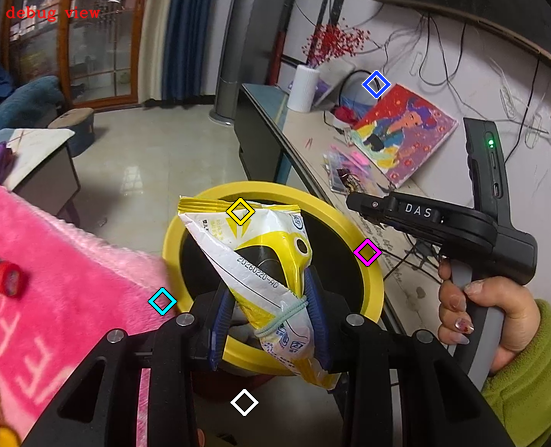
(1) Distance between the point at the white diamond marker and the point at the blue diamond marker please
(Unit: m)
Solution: about 1.18 m
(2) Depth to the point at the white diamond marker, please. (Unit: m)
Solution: about 0.53 m
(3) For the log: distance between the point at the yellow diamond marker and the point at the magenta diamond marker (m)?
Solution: about 0.25 m
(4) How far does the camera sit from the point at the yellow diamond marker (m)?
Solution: about 0.12 m
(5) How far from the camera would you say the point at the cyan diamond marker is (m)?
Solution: about 0.16 m
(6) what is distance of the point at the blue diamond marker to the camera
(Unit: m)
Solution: about 0.75 m
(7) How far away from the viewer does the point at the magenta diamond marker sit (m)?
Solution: about 0.32 m
